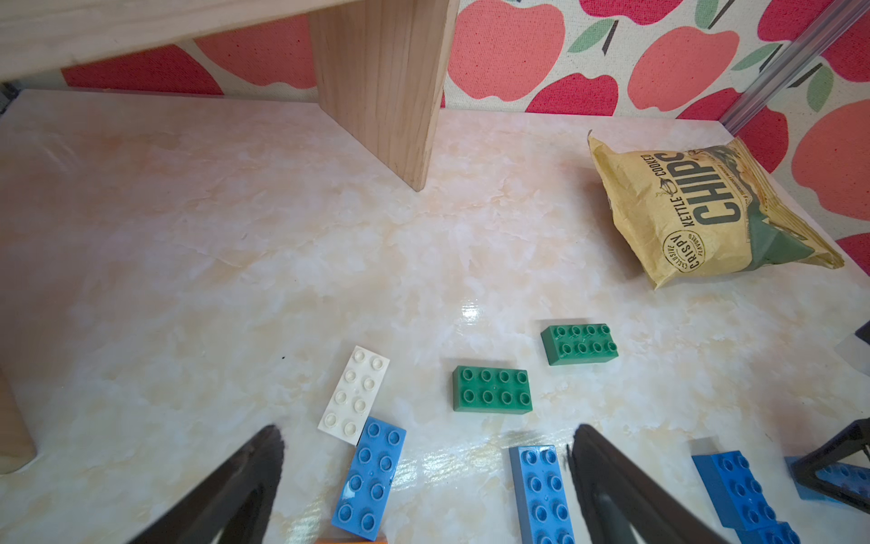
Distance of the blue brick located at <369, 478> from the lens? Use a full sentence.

Along the camera's viewing axis, the blue brick located at <369, 478> is 21.2 centimetres out.

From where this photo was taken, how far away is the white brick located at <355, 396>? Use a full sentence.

The depth of the white brick located at <355, 396> is 23.7 centimetres.

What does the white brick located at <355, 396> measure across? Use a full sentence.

The breadth of the white brick located at <355, 396> is about 3.2 centimetres.

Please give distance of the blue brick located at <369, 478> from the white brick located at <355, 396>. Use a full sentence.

The 3D distance between the blue brick located at <369, 478> and the white brick located at <355, 396> comes to 5.3 centimetres.

